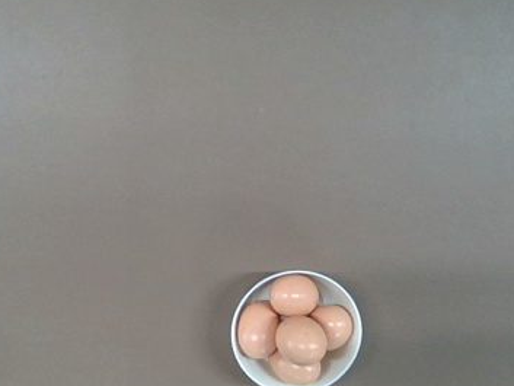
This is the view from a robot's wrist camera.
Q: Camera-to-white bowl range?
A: 520 millimeters
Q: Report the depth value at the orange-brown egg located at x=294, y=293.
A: 503 millimeters
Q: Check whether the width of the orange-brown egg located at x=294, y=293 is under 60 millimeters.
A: yes
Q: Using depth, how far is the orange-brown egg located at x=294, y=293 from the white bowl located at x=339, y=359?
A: 79 millimeters
